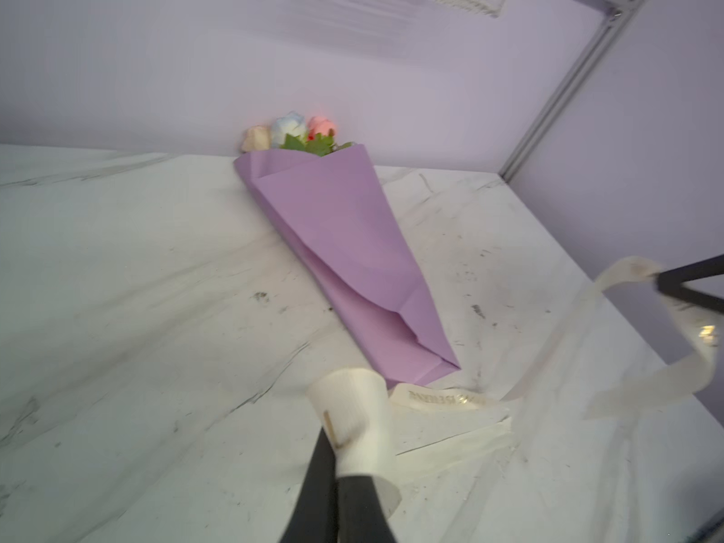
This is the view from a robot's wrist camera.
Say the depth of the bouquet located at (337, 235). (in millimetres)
Around 434 millimetres
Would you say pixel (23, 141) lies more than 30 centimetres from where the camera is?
Yep
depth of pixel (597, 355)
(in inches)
Around 21.5 inches
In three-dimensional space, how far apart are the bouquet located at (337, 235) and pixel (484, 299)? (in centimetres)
Around 28.5 centimetres
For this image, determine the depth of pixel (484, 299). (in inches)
Around 21.4 inches
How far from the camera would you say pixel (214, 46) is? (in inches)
Around 17.9 inches
